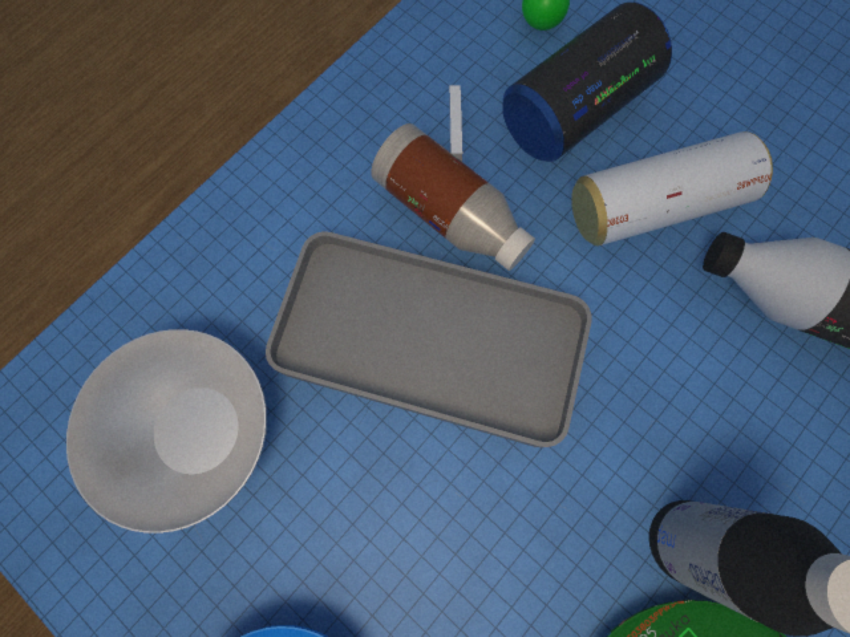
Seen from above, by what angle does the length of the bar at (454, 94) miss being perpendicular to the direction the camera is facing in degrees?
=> 89 deg.
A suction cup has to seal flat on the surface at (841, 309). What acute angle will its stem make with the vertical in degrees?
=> 44 deg.
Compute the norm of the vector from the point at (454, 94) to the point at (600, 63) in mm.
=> 114 millimeters.
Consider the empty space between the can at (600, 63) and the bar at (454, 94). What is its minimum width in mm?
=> 33 millimeters.
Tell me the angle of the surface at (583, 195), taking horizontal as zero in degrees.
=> 89 deg.
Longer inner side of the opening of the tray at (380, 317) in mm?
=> 214 millimeters.
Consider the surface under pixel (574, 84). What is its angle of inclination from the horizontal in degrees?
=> 14 deg.
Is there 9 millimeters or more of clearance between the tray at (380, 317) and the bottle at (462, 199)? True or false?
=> False.
